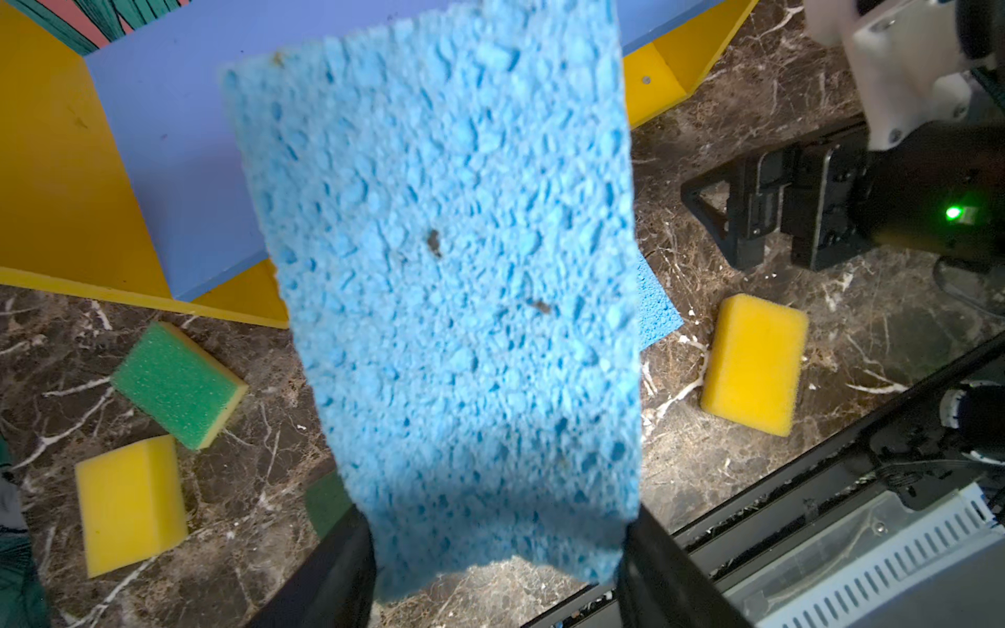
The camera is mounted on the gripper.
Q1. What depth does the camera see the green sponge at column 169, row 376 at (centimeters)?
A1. I'd say 35.5 cm.

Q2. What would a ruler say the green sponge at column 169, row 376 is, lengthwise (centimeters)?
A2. It's about 11.9 cm long.

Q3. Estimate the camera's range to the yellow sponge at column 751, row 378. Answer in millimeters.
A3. Estimated at 332 mm.

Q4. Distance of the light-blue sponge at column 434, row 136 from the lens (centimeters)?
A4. 6.1 cm or so.

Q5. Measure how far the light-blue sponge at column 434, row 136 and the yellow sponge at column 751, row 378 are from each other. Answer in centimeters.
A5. Around 38.3 cm, point to point.

